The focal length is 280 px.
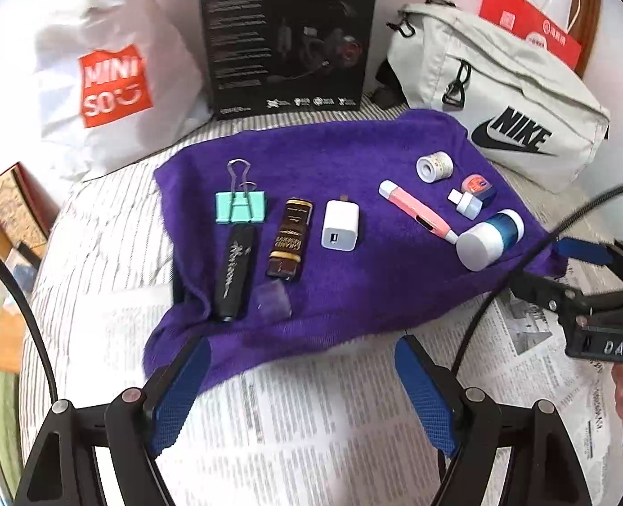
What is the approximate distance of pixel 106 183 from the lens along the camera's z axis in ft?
0.91

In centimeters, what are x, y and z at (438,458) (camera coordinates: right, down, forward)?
(8.8, 13.7, 13.4)

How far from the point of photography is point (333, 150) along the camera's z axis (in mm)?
287

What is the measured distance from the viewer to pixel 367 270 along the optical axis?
0.21 metres

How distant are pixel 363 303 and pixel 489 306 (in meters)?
0.12

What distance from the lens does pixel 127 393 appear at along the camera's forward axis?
2.49 inches

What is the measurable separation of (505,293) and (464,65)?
0.907ft

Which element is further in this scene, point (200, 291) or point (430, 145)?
point (430, 145)

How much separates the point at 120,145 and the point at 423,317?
0.36 m

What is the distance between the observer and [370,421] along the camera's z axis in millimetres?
154

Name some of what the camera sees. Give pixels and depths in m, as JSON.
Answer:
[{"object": "binder clip", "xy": [241, 206], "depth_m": 0.229}, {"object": "purple towel", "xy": [352, 285], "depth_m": 0.205}]

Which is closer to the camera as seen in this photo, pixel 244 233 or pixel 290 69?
pixel 244 233

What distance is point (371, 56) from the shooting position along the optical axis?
373 millimetres

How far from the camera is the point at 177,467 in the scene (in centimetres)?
12.5

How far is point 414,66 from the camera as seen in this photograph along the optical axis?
30.5 cm

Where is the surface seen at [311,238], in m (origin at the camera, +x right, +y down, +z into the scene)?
(0.000, -0.012, 0.228)

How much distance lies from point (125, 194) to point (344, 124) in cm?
26.3
